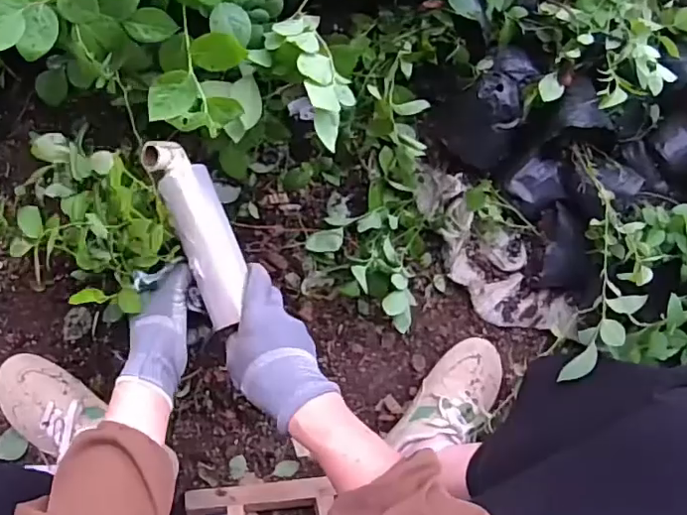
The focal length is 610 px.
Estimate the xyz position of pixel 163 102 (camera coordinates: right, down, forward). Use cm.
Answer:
(-13.6, -12.3, 45.2)

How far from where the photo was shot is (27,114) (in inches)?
26.84

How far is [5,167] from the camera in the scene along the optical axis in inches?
26.13

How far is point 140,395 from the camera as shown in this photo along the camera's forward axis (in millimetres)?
467

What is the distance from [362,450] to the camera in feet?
1.464

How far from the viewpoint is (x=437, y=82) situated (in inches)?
29.31

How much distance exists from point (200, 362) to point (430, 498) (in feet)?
1.197

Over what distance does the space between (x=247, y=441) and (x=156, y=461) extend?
296 millimetres

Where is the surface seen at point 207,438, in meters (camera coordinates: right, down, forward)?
(-0.158, 0.217, 0.694)

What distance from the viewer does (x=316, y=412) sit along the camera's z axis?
1.534 ft

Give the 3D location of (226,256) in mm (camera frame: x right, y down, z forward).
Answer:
(-105, -1, 543)

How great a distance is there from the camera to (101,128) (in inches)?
27.88

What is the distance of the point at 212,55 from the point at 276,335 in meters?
0.234

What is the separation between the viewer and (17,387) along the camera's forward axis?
61.2 centimetres

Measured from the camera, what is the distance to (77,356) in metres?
0.651

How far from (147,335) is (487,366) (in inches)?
16.29

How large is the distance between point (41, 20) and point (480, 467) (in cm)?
57.1
